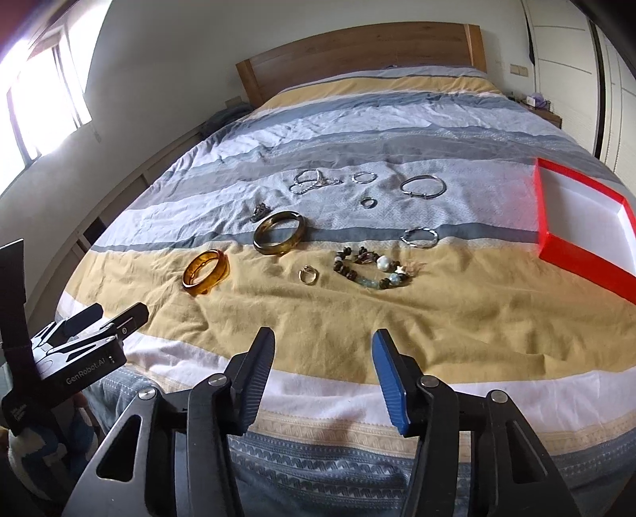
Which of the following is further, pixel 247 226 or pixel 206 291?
pixel 247 226

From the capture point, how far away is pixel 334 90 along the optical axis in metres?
1.123

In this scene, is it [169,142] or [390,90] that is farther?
[169,142]

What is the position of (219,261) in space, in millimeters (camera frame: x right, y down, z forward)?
(-142, -13, 314)

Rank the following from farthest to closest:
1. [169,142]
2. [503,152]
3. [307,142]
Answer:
[169,142] → [307,142] → [503,152]

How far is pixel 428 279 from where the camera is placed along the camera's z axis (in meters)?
0.224

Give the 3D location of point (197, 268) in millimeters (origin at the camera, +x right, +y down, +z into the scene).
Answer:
(-188, -4, 331)

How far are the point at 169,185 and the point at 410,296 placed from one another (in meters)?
0.880

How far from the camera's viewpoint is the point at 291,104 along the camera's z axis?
1.201 m

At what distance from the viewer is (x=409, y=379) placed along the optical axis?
76mm

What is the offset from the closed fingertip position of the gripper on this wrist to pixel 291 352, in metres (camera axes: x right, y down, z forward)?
(-0.029, 0.034, 0.076)

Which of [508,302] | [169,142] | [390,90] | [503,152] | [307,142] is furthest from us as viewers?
[169,142]

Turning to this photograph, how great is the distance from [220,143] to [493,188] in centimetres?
121.9

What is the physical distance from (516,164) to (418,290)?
1.133 feet

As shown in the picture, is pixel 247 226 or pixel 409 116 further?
pixel 409 116

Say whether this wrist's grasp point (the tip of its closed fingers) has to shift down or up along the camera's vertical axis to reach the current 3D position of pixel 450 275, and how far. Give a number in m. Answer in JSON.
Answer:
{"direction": "up", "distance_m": 0.032}

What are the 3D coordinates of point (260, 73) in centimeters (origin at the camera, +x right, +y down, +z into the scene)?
(-50.1, -156.2, 142.1)

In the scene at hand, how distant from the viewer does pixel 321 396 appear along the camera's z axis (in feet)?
0.578

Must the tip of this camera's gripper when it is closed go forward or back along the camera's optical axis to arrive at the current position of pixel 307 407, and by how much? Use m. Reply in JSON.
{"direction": "forward", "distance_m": 0.037}

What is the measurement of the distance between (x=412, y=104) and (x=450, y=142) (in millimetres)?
473

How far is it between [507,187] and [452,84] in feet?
3.895

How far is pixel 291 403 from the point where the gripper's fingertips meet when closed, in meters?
0.083

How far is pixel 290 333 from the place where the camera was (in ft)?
0.711

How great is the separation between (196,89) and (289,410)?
7.896ft

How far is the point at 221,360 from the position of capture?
0.723 feet

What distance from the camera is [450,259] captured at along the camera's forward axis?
0.758 feet

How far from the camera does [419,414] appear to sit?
63mm
